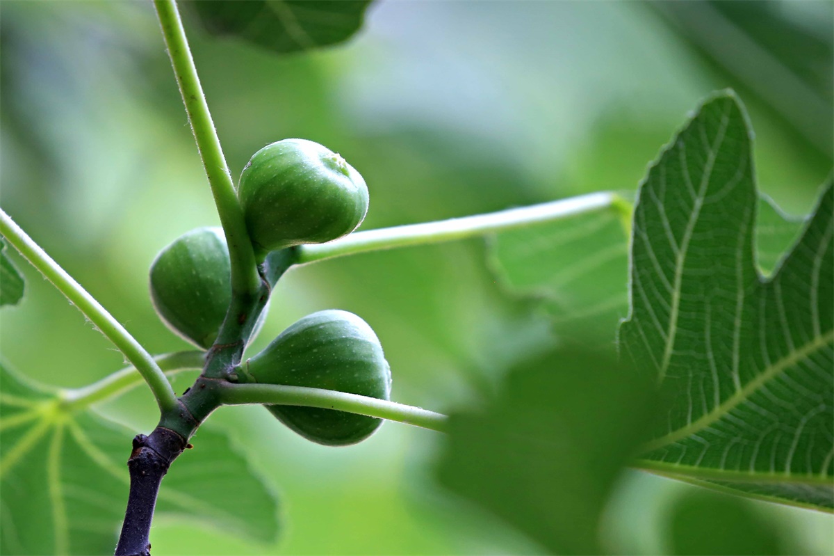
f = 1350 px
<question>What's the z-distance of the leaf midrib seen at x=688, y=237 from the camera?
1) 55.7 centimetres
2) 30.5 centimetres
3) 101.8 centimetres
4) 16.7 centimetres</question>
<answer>2)</answer>
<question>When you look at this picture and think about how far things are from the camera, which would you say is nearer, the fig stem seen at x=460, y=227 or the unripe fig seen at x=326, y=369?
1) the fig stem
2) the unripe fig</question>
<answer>2)</answer>
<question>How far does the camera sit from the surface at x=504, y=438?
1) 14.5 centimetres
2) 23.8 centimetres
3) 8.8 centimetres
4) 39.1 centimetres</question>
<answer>2)</answer>
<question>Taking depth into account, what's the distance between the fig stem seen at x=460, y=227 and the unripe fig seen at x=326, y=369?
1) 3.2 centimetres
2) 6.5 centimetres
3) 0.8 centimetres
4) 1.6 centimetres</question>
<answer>2)</answer>
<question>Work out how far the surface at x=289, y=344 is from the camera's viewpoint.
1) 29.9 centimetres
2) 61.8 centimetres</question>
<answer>1)</answer>
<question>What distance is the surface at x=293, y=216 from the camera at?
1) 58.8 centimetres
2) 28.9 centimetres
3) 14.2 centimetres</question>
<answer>2)</answer>
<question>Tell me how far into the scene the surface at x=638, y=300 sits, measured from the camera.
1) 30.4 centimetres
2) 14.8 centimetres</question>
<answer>1)</answer>
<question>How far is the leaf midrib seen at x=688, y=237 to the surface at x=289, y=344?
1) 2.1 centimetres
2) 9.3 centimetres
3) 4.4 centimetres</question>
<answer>2)</answer>
